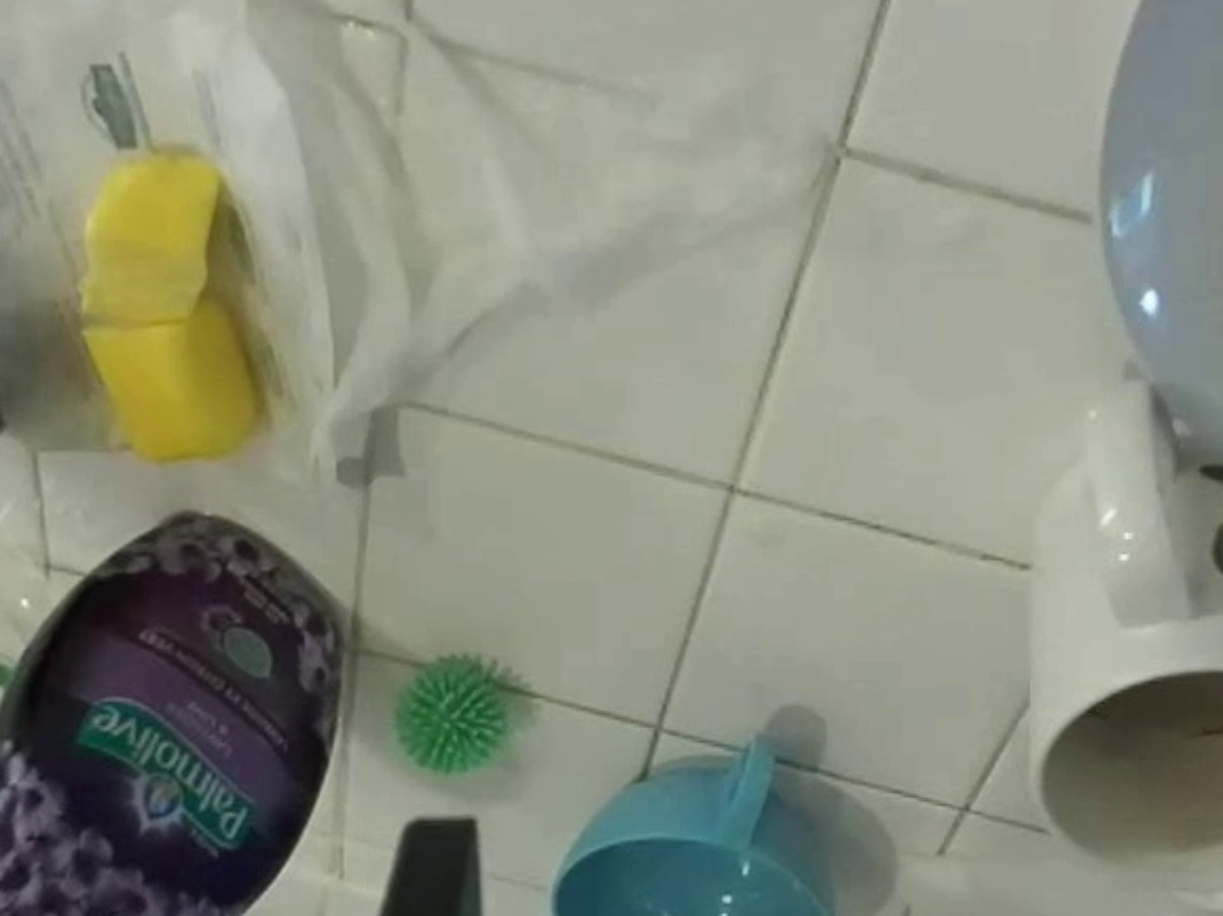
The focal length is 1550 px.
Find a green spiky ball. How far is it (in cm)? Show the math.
Pixel: (453, 716)
Opposite edges: (404, 681), (506, 749)
Size in pixels = √((506 − 404)² + (749 − 681)²) = 123 px
Physical size ≈ 4.1 cm
Distance from the camera = focal length × physical size ÷ size in pixels = 1550 × 4.1 ÷ 123 = 51.7 cm
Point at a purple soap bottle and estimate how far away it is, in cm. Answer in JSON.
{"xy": [153, 752], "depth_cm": 45.1}
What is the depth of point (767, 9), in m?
0.36
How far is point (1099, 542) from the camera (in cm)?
38.4
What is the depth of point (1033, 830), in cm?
54.2
